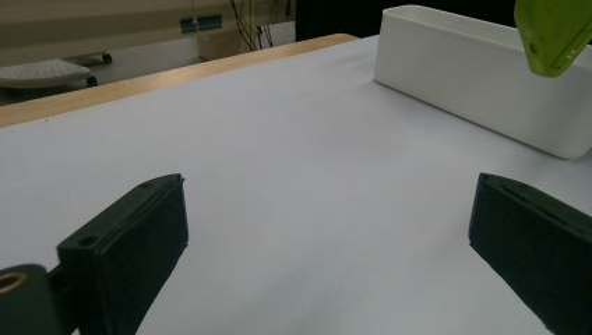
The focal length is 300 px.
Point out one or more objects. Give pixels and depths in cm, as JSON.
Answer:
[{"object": "white bin", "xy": [482, 84], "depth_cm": 34.2}, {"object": "green phone case", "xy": [555, 35], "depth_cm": 19.8}]

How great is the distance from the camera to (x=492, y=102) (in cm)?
34.3

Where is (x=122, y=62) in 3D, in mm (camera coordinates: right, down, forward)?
(-1105, -668, 1904)

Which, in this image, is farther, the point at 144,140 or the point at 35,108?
the point at 35,108

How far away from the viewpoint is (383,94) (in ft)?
1.37

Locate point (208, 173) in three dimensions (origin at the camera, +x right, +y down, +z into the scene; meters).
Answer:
(-0.077, 0.005, 0.264)

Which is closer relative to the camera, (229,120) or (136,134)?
(136,134)

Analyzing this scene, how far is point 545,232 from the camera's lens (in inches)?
2.74

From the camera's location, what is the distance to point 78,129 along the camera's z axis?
0.979 ft

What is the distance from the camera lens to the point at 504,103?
334 mm

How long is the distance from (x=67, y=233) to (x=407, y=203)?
254 millimetres

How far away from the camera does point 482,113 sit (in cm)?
35.6

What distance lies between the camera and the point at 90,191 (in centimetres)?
23.5

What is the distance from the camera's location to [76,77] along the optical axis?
5.039 feet

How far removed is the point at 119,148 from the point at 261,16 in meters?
1.56

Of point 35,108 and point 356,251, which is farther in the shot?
point 35,108

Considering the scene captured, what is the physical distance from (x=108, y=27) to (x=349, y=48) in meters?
1.13
